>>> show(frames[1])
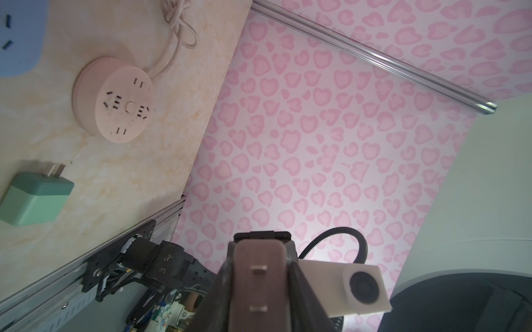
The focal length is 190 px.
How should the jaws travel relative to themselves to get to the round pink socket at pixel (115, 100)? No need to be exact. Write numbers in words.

left seven inches, up two inches and forward seven inches

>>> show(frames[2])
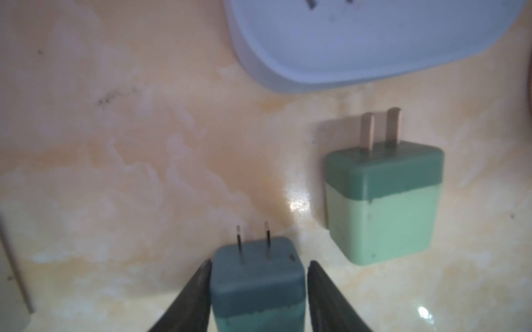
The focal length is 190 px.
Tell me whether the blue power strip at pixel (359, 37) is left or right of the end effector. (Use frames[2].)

right

